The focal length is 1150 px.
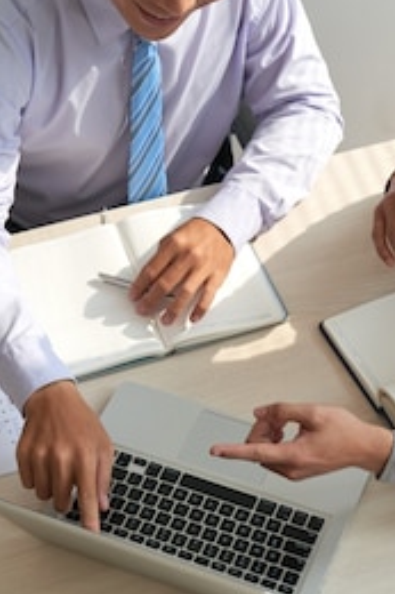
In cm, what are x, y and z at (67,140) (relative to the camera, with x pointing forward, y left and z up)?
(173, 19, 23)

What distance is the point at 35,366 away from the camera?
4.44 feet

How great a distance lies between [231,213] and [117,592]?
21.4 inches

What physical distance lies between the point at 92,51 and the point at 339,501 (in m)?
0.74

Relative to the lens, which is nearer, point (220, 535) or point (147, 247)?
point (220, 535)

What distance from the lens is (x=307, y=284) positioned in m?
1.51

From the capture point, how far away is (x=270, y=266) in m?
1.54

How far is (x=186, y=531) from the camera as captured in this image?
1.24m

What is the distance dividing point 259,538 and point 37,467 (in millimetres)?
257

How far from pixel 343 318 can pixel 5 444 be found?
44 centimetres

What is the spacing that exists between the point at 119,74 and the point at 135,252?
0.99 feet

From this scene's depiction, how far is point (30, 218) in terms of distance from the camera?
1899mm

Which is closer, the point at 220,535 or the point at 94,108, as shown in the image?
the point at 220,535

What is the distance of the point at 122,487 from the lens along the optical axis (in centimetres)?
127

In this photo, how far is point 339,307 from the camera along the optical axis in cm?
148

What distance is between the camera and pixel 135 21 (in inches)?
61.1

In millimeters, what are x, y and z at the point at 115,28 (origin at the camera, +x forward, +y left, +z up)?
(1609, 112, 368)

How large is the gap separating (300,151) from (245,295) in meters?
0.28

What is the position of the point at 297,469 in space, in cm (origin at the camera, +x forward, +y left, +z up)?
(122, -11, -19)

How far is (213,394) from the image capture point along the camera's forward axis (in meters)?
1.40

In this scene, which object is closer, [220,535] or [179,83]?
[220,535]
